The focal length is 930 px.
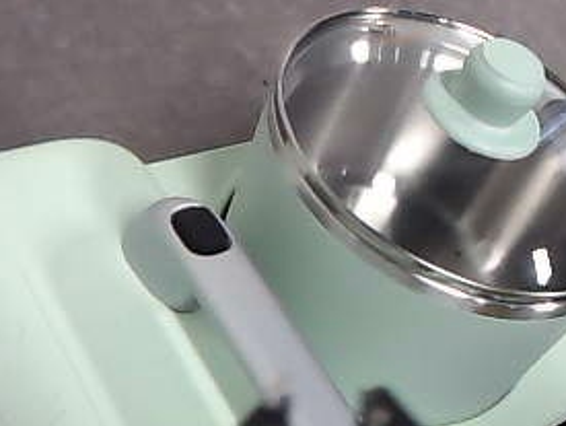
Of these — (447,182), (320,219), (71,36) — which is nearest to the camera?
(320,219)

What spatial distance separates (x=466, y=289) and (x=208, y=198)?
0.493ft

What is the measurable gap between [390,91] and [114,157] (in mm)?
116

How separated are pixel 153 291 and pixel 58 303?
3.3cm

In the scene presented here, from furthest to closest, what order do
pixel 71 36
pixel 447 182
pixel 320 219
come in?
pixel 71 36
pixel 447 182
pixel 320 219

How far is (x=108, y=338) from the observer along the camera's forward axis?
12.73 inches

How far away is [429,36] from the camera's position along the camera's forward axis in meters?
0.403

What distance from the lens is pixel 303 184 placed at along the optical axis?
0.331 metres

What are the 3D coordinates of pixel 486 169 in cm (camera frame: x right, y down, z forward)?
(7.7, -1.6, 34.8)

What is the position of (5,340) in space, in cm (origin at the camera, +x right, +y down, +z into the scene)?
(-9.0, 4.2, 31.2)

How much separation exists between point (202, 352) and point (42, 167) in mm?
101

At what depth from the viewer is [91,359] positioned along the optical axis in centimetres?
31.7

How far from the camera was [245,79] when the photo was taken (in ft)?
1.911

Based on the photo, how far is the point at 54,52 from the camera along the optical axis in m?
0.544

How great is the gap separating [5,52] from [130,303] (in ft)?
0.827

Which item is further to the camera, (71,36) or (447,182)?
(71,36)

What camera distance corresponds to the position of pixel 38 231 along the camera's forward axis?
34.5 cm

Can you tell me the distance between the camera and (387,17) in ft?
1.301

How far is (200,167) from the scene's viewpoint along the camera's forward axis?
440mm

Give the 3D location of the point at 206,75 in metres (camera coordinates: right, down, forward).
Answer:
(-0.046, -0.085, 0.572)

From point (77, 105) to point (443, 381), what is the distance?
0.269 meters

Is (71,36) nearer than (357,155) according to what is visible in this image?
No
